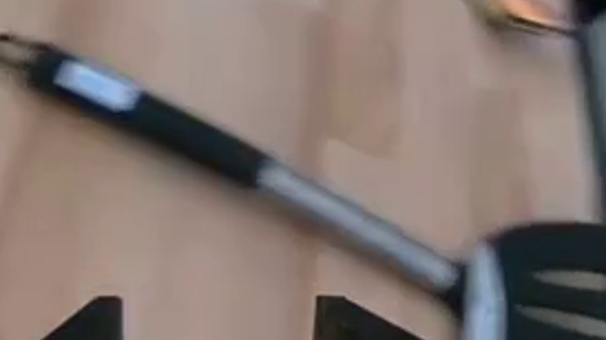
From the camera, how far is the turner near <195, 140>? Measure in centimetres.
Approx. 30.3 centimetres
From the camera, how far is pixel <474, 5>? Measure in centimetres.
Approx. 50.9 centimetres
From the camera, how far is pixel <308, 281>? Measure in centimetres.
Approx. 32.0 centimetres
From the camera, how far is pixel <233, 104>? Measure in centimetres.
Approx. 34.4 centimetres
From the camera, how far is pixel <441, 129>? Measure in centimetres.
Approx. 42.6 centimetres
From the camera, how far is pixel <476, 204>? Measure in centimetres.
Approx. 41.3 centimetres
